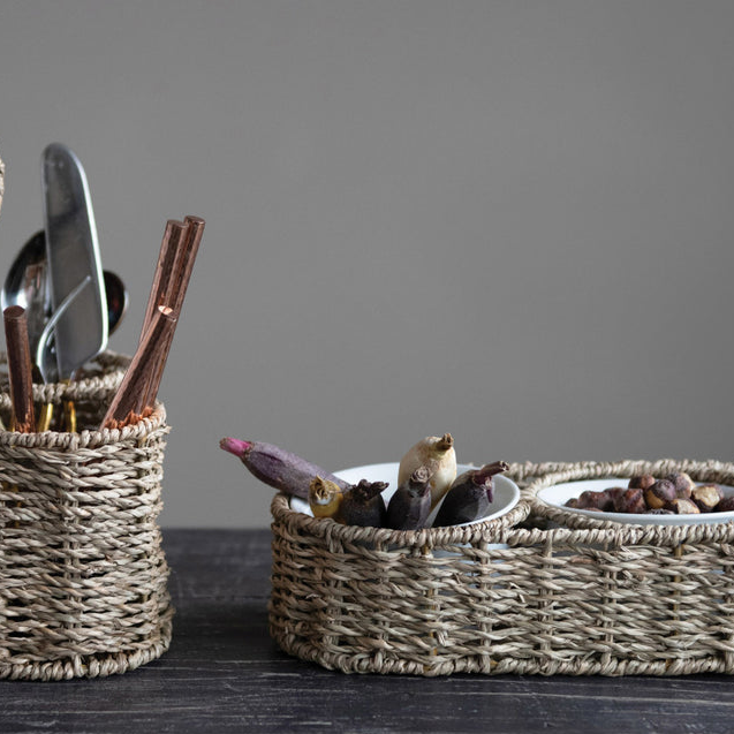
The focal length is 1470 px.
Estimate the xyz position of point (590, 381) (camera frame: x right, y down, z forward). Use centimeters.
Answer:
(34, 2, 224)

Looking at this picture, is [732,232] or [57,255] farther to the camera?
[732,232]

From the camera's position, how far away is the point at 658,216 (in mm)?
2189

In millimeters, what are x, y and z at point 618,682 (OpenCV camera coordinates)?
(167, 209, 982)

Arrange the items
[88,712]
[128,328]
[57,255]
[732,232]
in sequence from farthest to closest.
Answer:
1. [732,232]
2. [128,328]
3. [57,255]
4. [88,712]

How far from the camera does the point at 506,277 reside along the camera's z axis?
2226mm

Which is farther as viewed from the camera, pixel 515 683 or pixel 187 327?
pixel 187 327

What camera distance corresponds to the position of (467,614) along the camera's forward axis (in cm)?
98

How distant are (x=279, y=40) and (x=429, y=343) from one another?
0.51m

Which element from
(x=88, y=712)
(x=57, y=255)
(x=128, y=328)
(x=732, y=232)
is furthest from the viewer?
(x=732, y=232)

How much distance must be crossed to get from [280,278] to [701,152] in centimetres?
66

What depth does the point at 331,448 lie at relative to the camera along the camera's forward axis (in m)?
2.28

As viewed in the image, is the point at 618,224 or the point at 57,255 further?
the point at 618,224

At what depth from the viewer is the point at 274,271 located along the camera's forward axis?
2231mm

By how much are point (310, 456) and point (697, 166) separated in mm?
733

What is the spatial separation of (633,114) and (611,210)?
146mm

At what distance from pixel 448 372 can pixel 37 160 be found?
708mm

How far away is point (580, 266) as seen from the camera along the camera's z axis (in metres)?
2.22

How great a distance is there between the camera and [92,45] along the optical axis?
7.07ft

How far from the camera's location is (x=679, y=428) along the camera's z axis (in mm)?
2247

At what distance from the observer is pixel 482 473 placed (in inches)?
39.4

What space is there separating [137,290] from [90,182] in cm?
18

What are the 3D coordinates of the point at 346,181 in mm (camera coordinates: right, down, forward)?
(-31, -280, 2202)
